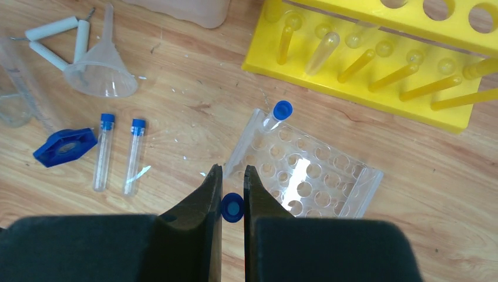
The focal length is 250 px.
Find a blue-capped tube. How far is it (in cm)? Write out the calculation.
Pixel: (232, 208)
Endpoints: (232, 192), (232, 222)
Span in pixels = 222 - 192 = 30 px
Real span ~ 1.4 cm
Distance from the camera = focal length * real span / span in pixels = 250 * 1.4 / 30 = 11.7 cm
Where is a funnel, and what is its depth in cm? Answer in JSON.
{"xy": [103, 70], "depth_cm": 25.6}
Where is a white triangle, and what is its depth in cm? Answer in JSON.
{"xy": [59, 38], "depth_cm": 28.2}
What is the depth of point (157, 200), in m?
0.271
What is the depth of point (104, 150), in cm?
27.1
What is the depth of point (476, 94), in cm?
19.9
